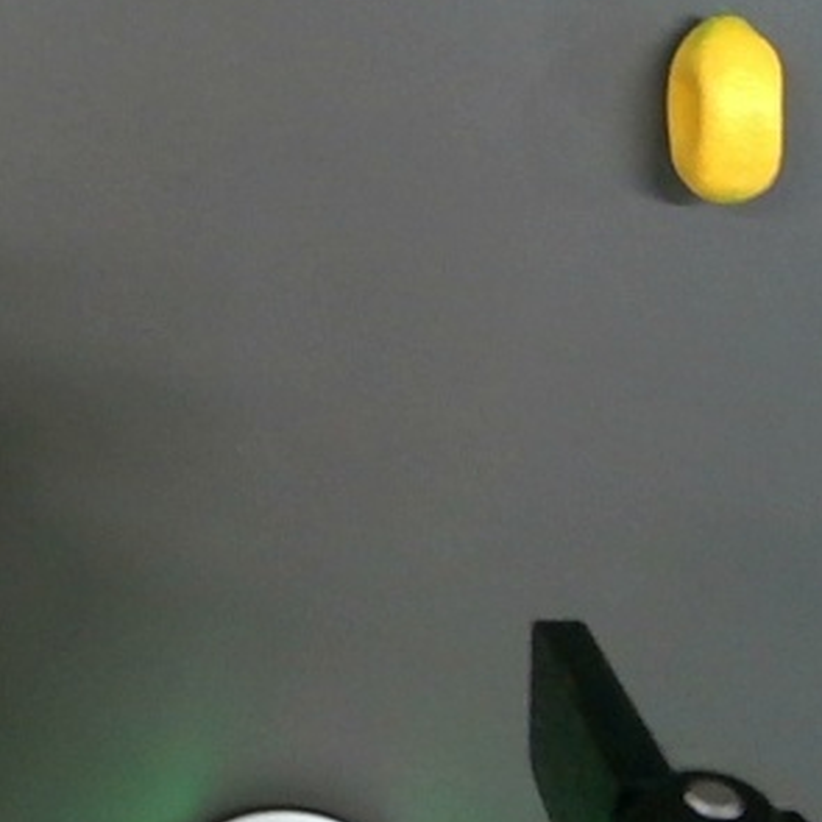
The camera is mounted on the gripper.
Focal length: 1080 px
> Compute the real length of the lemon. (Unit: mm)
Approximately 84 millimeters.
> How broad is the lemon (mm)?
Approximately 50 millimeters.
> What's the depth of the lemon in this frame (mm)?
Approximately 470 millimeters.
